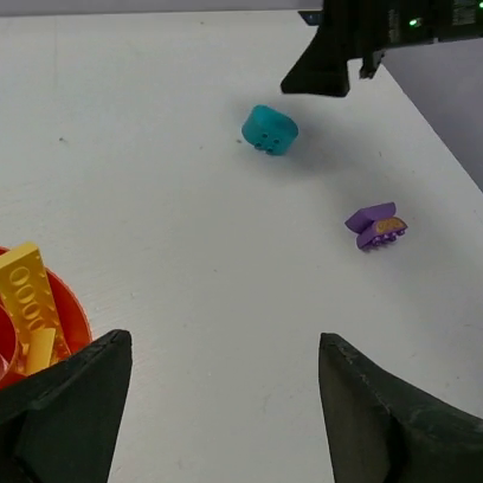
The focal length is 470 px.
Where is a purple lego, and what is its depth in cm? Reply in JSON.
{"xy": [379, 227], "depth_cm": 55.5}
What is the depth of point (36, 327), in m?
0.316
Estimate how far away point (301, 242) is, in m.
0.537
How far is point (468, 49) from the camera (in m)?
0.744
